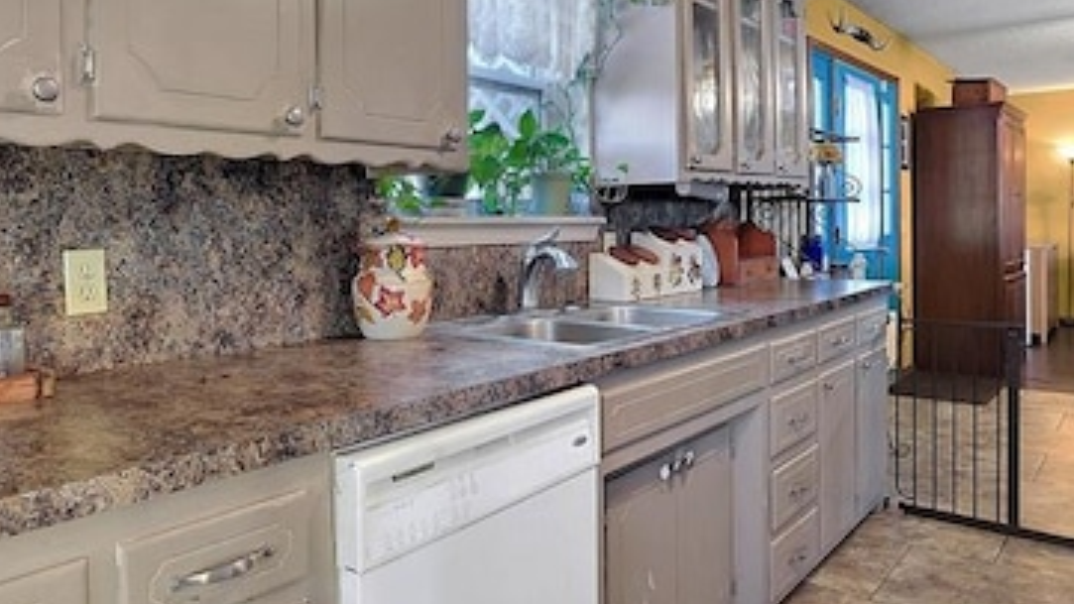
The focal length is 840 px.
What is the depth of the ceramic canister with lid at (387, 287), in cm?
184.7
